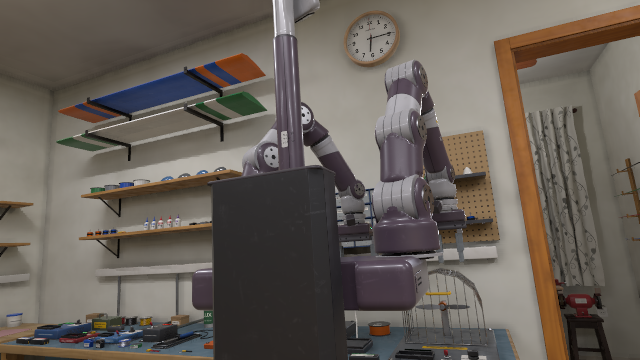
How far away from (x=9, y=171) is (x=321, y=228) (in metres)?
3.100

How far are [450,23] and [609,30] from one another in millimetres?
658

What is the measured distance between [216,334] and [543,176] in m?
4.067

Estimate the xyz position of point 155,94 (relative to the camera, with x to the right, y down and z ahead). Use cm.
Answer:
(-105.2, -54.7, 230.6)

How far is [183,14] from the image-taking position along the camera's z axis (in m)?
2.170

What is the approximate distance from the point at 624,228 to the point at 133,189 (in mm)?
4305

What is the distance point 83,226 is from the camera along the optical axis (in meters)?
2.642

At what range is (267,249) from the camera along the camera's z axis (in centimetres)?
56.6

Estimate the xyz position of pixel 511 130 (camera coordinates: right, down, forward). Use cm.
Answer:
(85.9, -22.2, 161.8)

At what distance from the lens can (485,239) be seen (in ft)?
5.231

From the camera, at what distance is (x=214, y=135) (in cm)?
228.8

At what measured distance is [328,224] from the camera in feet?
1.834

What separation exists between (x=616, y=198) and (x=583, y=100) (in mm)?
1050

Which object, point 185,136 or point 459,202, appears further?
point 185,136

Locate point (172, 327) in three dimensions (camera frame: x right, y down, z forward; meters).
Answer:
(-0.731, 0.731, 1.787)

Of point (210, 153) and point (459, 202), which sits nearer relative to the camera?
point (459, 202)

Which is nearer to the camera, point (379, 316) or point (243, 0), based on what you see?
point (379, 316)

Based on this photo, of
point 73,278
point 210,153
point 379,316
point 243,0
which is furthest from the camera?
point 73,278

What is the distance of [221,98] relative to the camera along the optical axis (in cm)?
193.7

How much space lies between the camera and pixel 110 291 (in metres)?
2.446

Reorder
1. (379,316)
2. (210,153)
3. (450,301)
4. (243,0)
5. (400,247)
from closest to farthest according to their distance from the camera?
(400,247)
(450,301)
(379,316)
(243,0)
(210,153)

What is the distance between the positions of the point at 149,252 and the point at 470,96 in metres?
2.128

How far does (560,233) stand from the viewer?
3.594 meters
